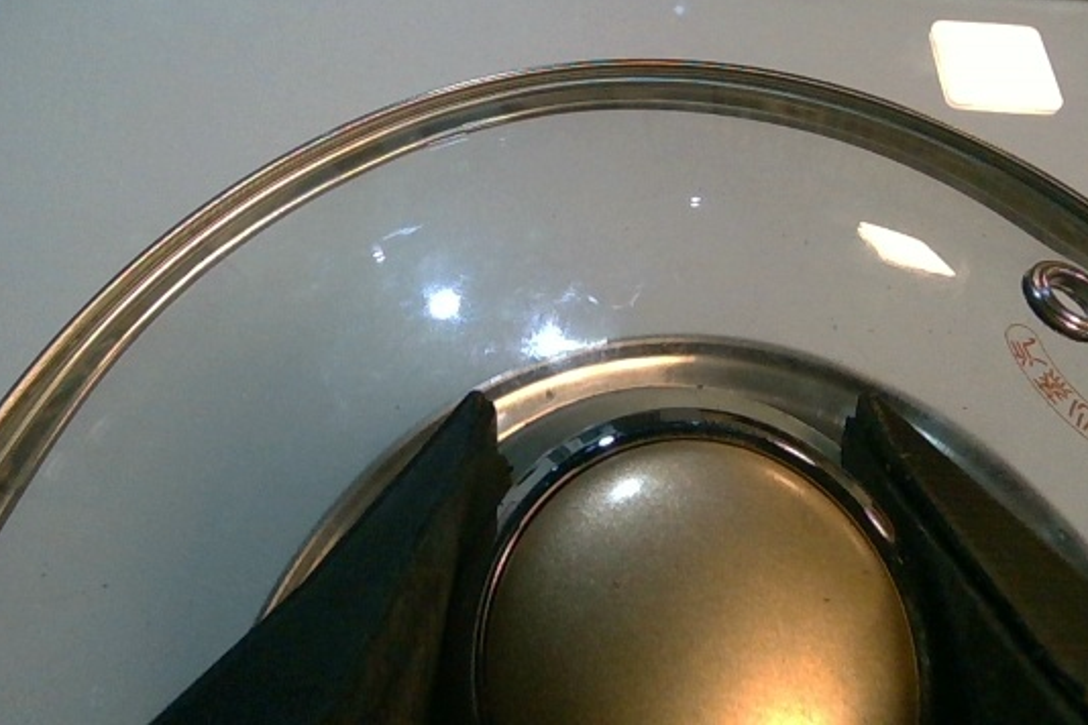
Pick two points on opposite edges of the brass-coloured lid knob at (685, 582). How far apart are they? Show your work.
Actual span ≈ 3.9 cm
Edge pixels: (498, 582), (893, 582)
Span in the image = 893 - 498 = 395 px
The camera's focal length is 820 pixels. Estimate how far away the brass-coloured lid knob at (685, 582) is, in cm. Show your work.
Depth = focal length · actual span / span in the image = 820 · 3.9 / 395 = 8.1 cm
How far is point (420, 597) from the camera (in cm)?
6.9
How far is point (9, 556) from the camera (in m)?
0.136
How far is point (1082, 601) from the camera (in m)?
0.068
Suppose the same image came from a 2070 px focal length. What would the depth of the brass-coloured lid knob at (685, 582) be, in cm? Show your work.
Depth = focal length · actual span / span in the image = 2070 · 3.9 / 395 = 20.4 cm
